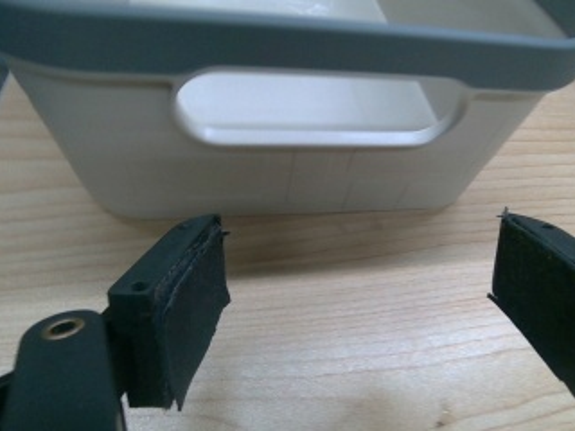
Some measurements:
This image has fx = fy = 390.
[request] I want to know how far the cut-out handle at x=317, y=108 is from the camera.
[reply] ~22.4 cm
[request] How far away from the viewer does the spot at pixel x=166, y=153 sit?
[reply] ~13.0 cm
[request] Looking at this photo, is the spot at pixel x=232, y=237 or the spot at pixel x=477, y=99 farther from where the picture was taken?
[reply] the spot at pixel x=232, y=237
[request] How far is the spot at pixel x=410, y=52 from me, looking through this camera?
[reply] ~9.7 cm
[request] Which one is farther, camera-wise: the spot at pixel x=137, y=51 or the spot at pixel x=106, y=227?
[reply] the spot at pixel x=106, y=227
